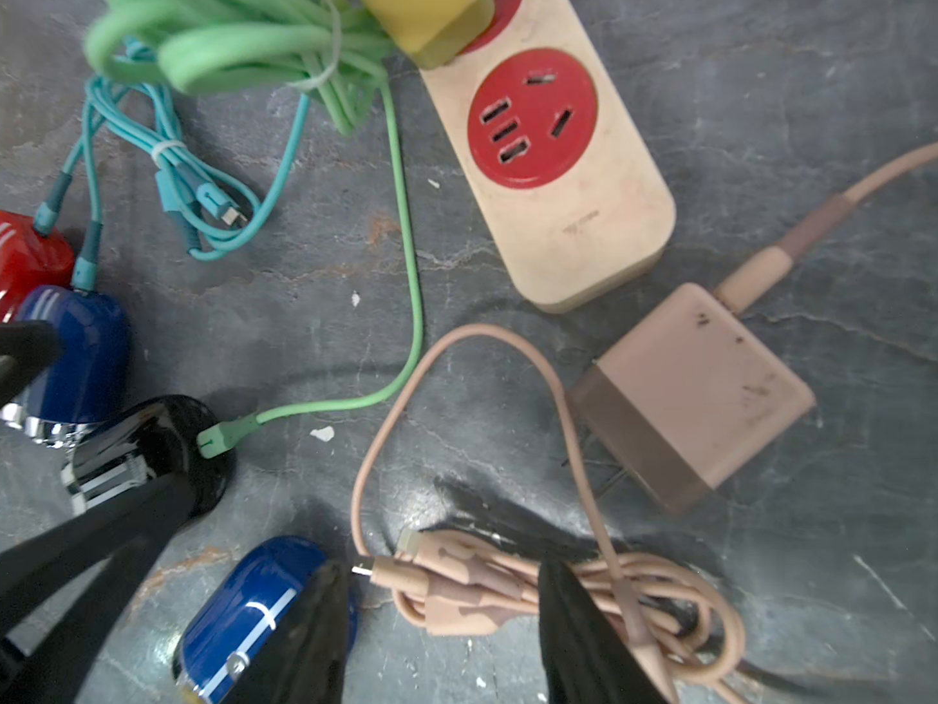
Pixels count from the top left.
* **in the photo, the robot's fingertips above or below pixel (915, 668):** above
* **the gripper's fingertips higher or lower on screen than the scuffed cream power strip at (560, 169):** lower
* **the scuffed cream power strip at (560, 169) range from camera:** 12 centimetres
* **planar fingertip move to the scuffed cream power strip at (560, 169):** right by 3 centimetres, up by 7 centimetres
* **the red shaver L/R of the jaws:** left
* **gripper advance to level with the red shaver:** 14 centimetres
